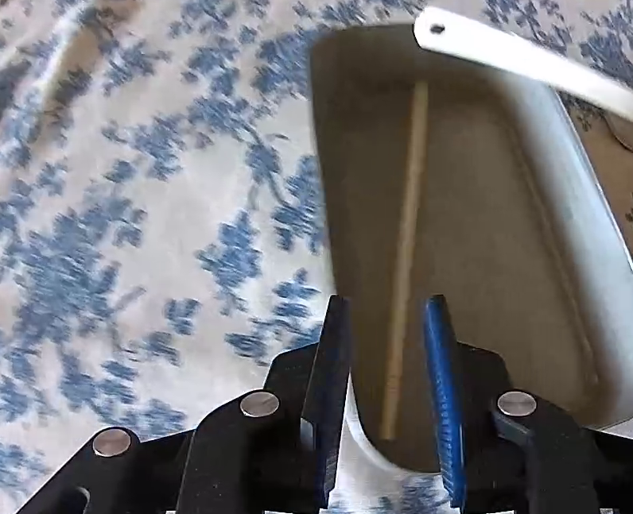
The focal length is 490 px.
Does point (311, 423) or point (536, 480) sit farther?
point (311, 423)

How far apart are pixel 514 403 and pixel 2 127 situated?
0.34 metres

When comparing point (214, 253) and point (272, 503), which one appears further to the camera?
point (214, 253)

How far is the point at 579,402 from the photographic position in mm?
199

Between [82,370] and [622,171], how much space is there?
31.8 centimetres

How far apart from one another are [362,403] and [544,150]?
0.16 meters

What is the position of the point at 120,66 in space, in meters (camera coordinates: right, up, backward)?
(-0.139, 0.125, -0.300)

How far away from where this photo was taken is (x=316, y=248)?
0.781ft

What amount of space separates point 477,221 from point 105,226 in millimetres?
197

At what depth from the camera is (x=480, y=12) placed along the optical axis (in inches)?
12.53

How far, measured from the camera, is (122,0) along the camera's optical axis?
0.33 m

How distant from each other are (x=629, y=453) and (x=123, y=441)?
0.287ft

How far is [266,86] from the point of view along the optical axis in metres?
0.29

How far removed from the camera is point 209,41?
1.008ft

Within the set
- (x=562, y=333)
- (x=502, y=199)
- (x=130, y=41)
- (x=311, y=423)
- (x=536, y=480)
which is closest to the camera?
(x=536, y=480)

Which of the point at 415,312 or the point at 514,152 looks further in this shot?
the point at 514,152

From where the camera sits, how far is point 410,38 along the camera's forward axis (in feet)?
0.78

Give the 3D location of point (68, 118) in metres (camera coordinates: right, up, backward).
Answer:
(-0.165, 0.083, -0.281)

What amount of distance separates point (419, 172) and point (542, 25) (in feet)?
0.60

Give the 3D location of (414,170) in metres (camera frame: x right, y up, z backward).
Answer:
(0.052, 0.046, -0.254)

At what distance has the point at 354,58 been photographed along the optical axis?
24.5 cm

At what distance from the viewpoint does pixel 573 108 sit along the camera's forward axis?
0.903 feet

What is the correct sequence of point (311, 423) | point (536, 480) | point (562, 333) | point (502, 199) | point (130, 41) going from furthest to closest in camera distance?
1. point (130, 41)
2. point (502, 199)
3. point (562, 333)
4. point (311, 423)
5. point (536, 480)
